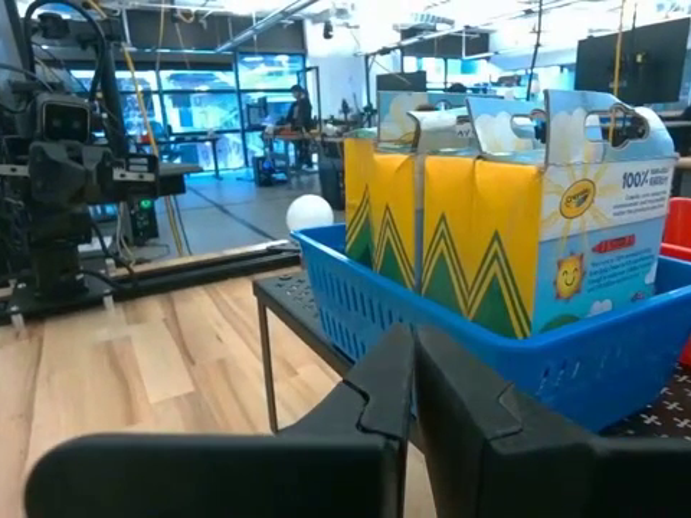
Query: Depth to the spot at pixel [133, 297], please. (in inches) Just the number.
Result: 28.2
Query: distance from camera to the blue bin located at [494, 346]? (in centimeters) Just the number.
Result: 11.6
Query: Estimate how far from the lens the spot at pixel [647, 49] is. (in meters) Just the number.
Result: 2.819
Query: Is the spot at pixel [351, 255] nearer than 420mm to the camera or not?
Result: yes
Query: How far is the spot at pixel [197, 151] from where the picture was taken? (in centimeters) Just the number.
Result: 516.6
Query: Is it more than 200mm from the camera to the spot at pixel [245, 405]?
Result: yes
